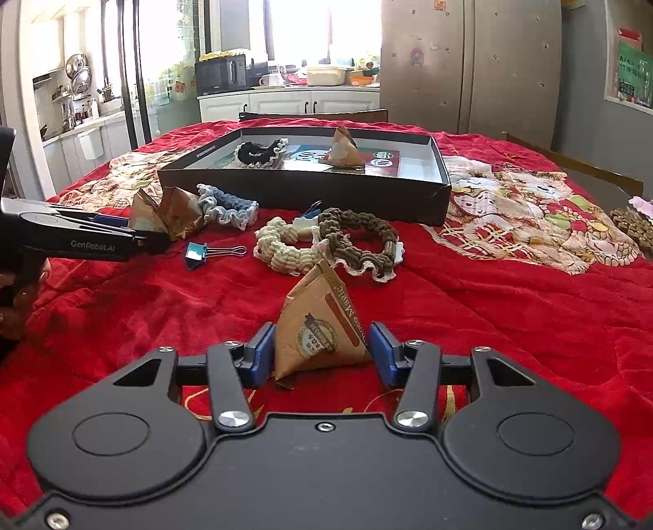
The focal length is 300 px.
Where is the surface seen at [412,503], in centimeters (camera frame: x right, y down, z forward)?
(1.4, 3.8, 3.4)

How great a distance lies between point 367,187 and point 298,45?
2301 millimetres

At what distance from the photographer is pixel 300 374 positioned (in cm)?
13.4

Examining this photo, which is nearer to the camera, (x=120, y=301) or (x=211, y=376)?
(x=211, y=376)

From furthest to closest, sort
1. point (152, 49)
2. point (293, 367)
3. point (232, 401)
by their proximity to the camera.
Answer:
point (152, 49)
point (293, 367)
point (232, 401)

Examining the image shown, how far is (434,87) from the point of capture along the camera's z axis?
1.193 meters

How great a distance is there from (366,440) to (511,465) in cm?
2.9

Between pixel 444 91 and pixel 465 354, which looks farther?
pixel 444 91

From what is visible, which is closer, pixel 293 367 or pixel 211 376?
pixel 211 376

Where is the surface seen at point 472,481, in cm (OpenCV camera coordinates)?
(2.5, 3.8, 3.6)

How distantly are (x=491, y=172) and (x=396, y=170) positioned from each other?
15.9 cm

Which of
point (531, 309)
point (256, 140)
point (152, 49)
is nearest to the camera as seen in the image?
point (531, 309)

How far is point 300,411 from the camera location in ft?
0.407

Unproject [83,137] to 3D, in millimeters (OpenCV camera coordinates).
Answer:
(-2298, -1135, 2045)

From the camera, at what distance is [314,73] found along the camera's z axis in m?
1.730

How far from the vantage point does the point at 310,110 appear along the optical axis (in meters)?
1.769

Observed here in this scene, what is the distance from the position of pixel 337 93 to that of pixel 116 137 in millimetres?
1934

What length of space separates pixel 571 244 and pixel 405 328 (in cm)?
22.7

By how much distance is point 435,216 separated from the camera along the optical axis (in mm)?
261

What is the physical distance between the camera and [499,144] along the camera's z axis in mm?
533

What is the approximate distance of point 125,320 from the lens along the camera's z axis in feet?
0.551

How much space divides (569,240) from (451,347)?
0.218 metres

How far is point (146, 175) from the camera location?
427 mm
